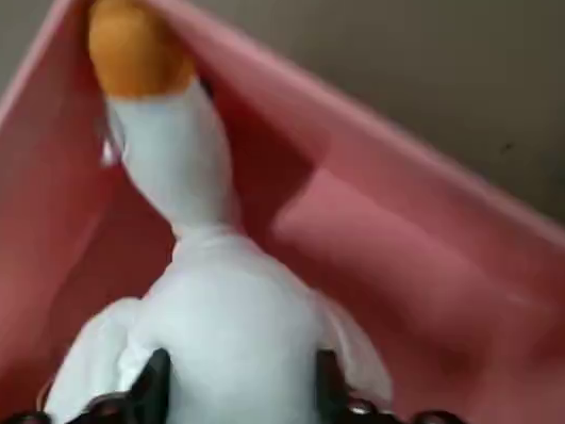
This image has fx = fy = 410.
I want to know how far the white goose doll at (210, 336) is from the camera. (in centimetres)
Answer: Measured from the camera, the white goose doll at (210, 336) is 13.1 cm away.
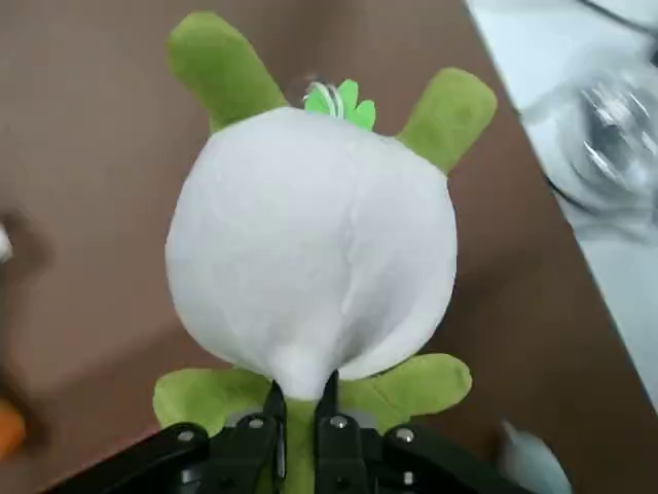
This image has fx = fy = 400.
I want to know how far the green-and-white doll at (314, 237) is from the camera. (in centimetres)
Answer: Measured from the camera, the green-and-white doll at (314, 237) is 12.0 cm away.
